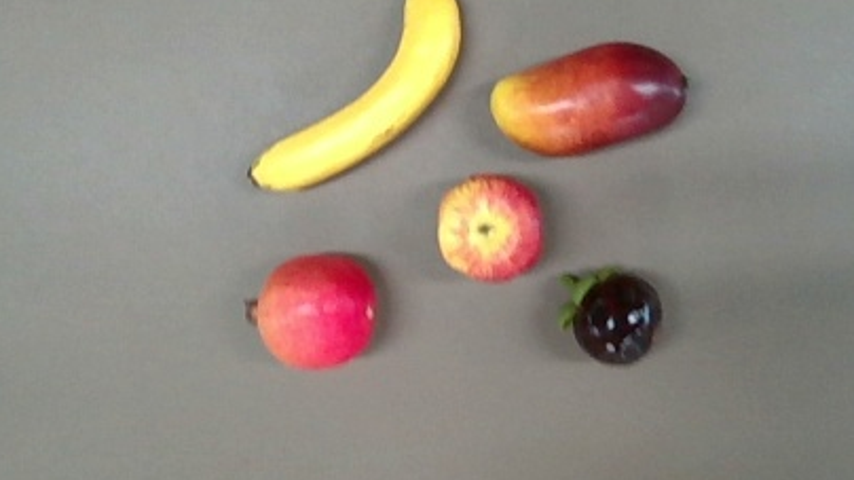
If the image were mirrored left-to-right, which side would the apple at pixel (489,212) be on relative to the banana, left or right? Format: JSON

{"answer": "left"}

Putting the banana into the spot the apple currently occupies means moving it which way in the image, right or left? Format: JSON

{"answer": "right"}

